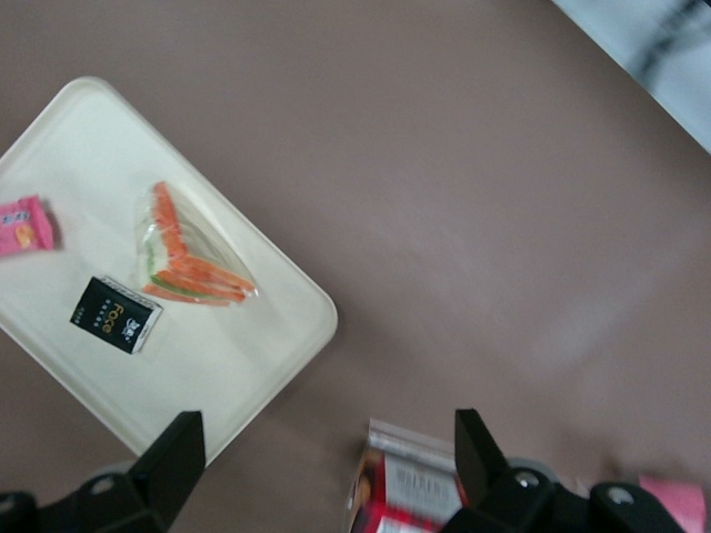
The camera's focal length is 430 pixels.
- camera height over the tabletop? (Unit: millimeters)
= 451
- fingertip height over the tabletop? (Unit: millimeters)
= 299
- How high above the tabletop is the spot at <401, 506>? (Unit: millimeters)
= 106
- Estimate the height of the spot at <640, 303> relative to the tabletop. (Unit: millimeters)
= 0
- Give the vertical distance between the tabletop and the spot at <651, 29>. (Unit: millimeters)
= 23
